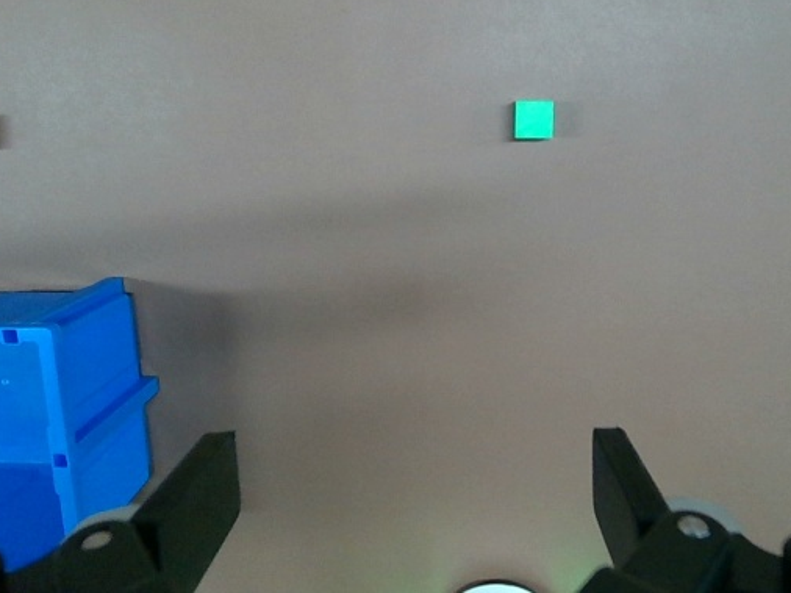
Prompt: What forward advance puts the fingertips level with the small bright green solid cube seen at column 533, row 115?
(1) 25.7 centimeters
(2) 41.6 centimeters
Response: 2

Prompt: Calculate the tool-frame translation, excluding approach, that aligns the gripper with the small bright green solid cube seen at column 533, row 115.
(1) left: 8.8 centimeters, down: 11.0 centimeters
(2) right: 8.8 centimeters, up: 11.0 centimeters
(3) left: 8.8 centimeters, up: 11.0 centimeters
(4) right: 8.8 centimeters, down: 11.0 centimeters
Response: 2

